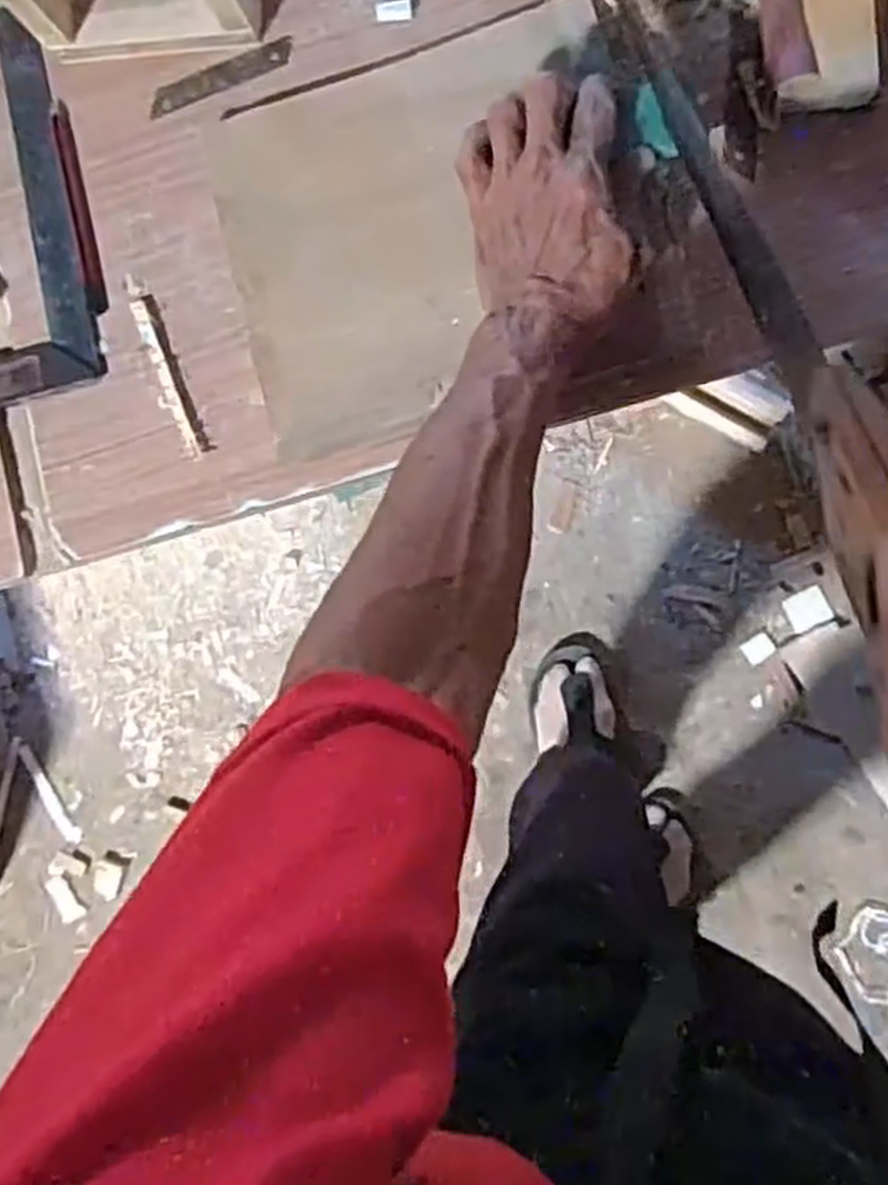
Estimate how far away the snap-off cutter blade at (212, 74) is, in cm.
57.6
